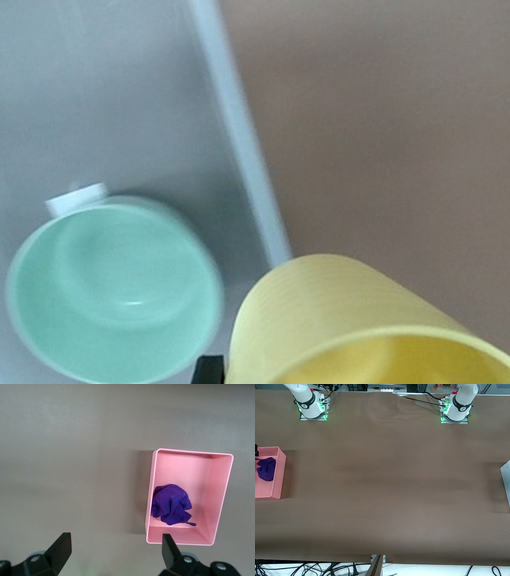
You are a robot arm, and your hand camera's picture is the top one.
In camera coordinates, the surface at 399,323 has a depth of 12.4 cm.
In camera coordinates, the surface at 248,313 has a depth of 17.6 cm.
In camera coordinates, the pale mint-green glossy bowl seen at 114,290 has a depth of 39.4 cm.
